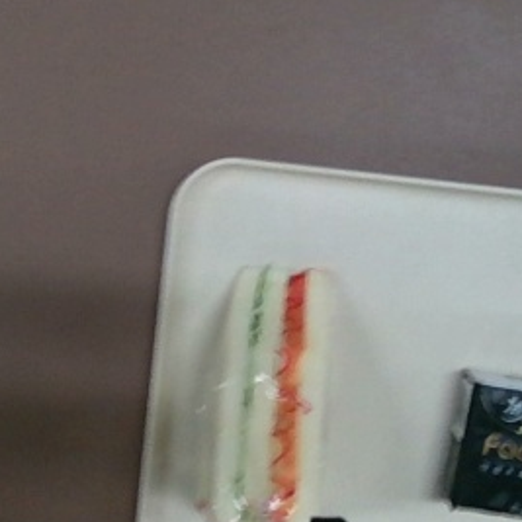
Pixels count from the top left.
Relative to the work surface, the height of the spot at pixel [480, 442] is 0.03m.
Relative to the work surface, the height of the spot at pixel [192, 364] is 0.00m.
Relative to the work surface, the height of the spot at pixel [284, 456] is 0.05m.
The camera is 0.42m above the work surface.
